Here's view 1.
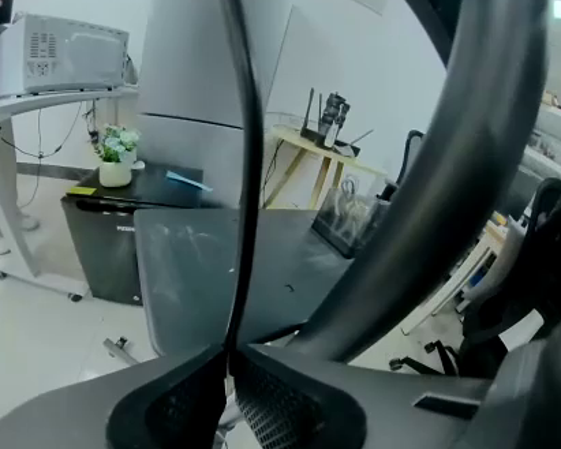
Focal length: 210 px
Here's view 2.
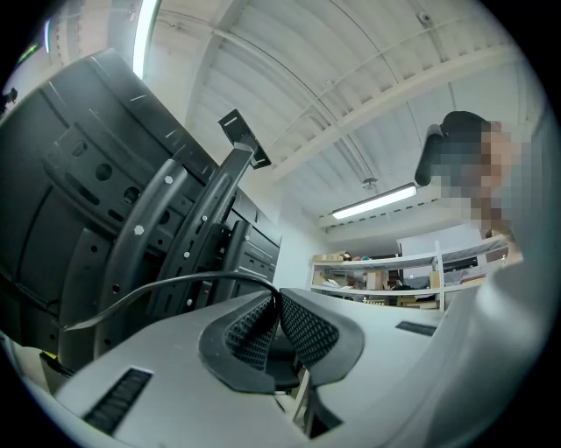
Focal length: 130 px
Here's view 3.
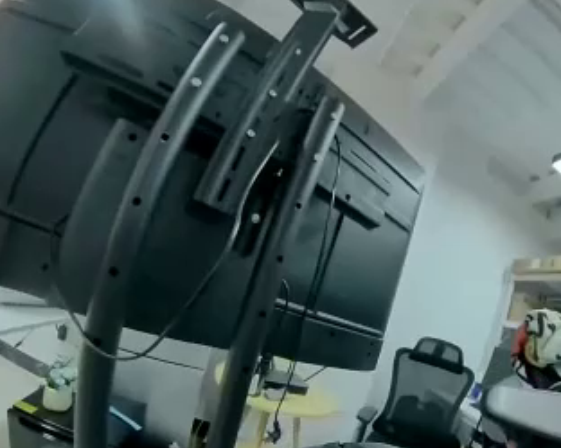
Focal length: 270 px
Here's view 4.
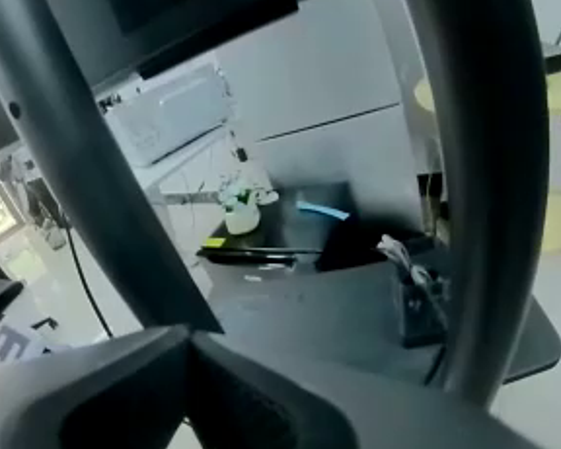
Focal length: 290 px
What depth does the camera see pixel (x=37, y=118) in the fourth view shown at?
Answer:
Around 10.9 centimeters
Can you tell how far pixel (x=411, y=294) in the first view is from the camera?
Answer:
Around 11.3 centimeters
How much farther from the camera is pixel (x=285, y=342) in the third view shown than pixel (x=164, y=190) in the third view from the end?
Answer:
37.1 centimeters
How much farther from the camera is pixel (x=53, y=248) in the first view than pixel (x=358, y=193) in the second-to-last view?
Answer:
9.5 centimeters
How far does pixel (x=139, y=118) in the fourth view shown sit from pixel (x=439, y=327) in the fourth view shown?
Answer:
Around 100.5 centimeters
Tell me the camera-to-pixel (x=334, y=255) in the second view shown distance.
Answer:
Around 223.1 centimeters
